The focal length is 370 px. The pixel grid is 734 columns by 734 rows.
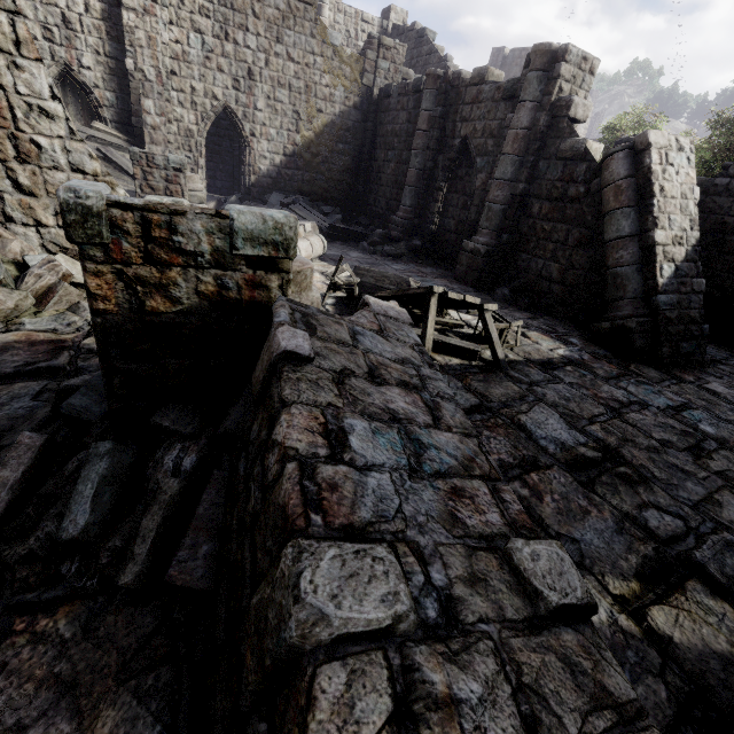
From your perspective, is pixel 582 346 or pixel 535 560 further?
pixel 582 346

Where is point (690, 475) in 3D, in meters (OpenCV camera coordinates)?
(3.81, 1.27, 4.32)

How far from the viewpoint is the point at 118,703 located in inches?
70.6

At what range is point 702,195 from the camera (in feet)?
35.4

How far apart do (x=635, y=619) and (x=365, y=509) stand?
8.51ft

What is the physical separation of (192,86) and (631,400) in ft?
56.9

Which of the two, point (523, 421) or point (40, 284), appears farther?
point (40, 284)

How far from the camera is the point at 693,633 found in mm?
2615

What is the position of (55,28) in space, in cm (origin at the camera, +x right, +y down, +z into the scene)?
(-992, -1080, 1170)

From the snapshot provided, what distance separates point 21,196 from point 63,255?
1187 millimetres

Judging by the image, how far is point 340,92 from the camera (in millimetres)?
16031

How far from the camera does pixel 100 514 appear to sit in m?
2.36

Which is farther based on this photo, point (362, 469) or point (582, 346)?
point (582, 346)

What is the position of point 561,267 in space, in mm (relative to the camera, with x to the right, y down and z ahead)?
(5073, -2589, 9578)

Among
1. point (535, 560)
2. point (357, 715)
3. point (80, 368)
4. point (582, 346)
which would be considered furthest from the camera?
point (582, 346)

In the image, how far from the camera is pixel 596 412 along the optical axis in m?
5.30

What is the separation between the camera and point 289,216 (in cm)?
258

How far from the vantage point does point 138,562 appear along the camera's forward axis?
7.09 feet

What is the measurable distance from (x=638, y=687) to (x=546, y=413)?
10.4ft

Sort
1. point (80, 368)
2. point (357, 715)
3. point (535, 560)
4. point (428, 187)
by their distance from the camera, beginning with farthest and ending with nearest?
point (428, 187) > point (80, 368) > point (535, 560) > point (357, 715)

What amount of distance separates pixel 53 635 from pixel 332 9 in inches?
1183

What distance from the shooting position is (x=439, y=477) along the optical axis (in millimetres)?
1815

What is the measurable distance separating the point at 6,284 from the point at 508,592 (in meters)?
6.88
